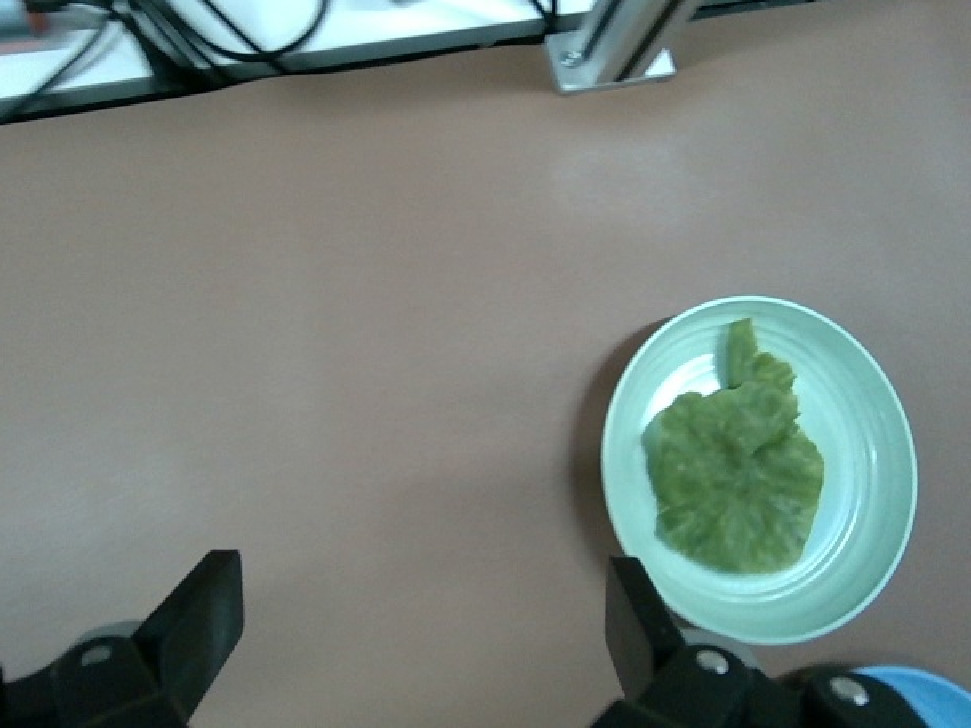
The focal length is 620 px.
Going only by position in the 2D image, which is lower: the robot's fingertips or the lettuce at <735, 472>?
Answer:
In the 2D image, the robot's fingertips appear lower than the lettuce at <735, 472>.
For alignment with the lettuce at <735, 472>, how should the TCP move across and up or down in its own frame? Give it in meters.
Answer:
You'd move 0.170 m right and 0.027 m down.
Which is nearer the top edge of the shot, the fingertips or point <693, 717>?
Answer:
The fingertips are closer to the top edge than point <693, 717>.
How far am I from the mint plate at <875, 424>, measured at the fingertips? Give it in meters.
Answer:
0.342 m away.
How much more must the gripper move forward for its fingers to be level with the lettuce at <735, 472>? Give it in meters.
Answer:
0.200 m ahead.
